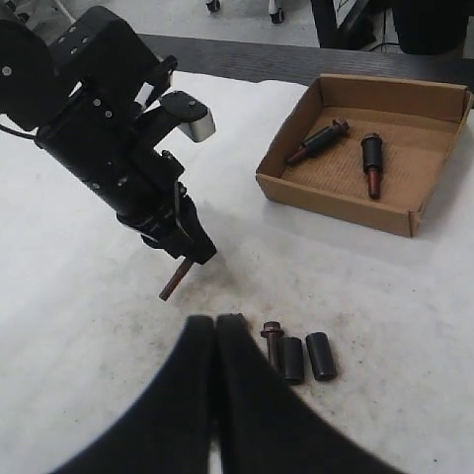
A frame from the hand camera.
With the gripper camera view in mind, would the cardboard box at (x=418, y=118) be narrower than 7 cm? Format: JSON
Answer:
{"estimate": false}
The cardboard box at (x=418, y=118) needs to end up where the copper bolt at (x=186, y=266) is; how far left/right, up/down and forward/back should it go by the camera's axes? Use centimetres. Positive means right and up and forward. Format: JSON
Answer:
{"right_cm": -23.7, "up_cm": -14.9, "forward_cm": -4.1}
